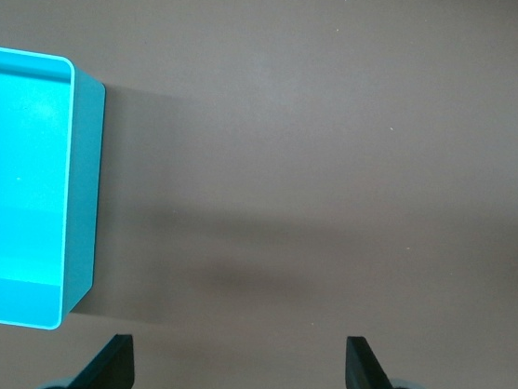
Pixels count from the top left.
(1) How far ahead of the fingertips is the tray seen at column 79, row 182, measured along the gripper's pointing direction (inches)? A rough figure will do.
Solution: About 11 inches.
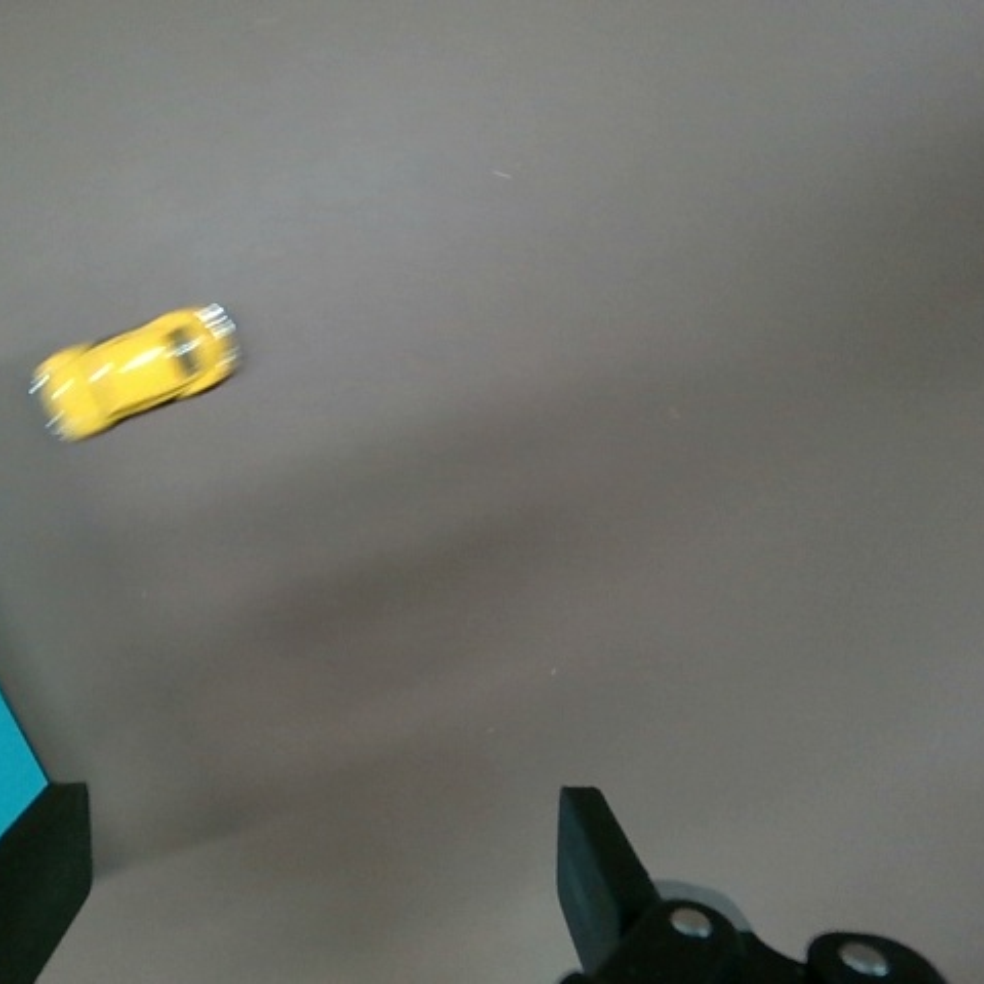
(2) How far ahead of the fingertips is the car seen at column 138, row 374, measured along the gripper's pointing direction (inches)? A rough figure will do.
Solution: About 12 inches.
